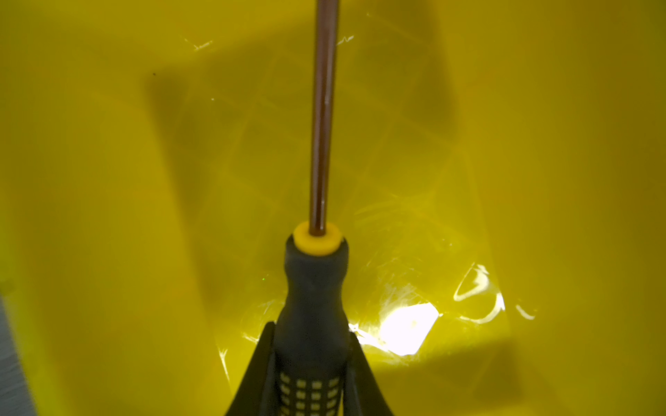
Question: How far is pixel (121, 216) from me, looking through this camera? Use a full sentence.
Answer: The distance from the camera to pixel (121, 216) is 8.6 centimetres.

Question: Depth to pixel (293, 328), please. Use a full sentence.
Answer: In this image, the depth of pixel (293, 328) is roughly 6.4 centimetres.

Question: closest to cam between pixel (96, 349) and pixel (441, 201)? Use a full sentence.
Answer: In the depth comparison of pixel (96, 349) and pixel (441, 201), the closer one is pixel (96, 349).

